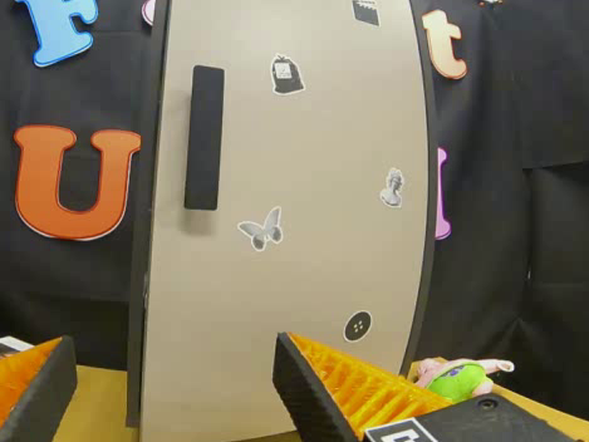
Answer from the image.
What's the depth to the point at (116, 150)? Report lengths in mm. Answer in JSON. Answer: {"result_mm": 800}
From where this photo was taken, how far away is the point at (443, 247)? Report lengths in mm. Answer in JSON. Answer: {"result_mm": 1145}
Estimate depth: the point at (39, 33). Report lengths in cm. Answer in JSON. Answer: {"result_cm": 75.6}
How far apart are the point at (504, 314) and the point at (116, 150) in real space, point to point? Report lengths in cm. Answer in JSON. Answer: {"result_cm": 124.8}
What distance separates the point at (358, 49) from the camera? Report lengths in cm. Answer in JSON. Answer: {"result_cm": 41.1}
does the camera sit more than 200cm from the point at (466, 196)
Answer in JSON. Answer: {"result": false}
